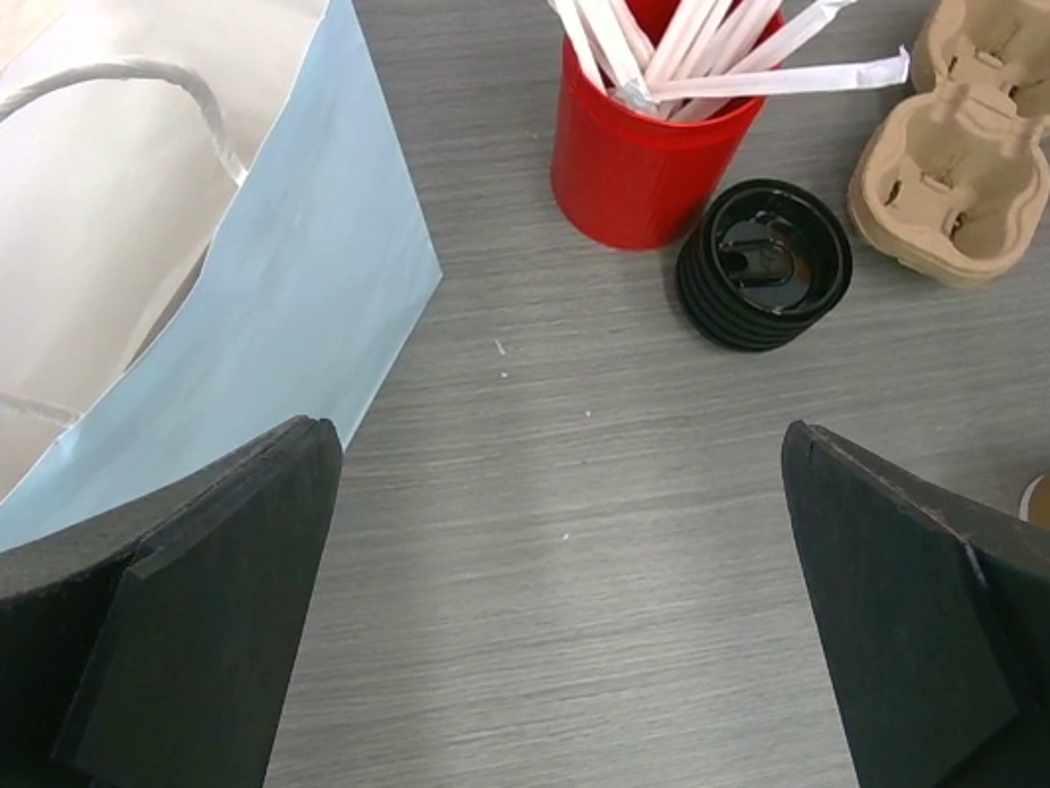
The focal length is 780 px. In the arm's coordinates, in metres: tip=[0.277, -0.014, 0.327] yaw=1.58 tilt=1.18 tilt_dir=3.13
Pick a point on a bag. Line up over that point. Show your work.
Bag: at (89, 214)
Where the gripper would land: (535, 528)
Offset right in the image ≈ -0.202 m
Offset up in the image ≈ 0.128 m
Image right, in the arm's axes = (cos(yaw), sin(yaw)) = (cos(1.58), sin(1.58)) = (-0.009, 1.000)
Image up, in the arm's axes = (-sin(yaw), cos(yaw)) = (-1.000, -0.009)
Move = offset right · image right + offset up · image up = -0.202 · (-0.009, 1.000) + 0.128 · (-1.000, -0.009) = (-0.126, -0.203) m
New position = tip + move = (0.277, -0.014) + (-0.126, -0.203) = (0.151, -0.217) m
Length of the move = √((-0.126)² + (-0.203)²) = 0.239 m
Lined up before the move (within 0.02 m)? 0.239 ≥ 0.02, so no
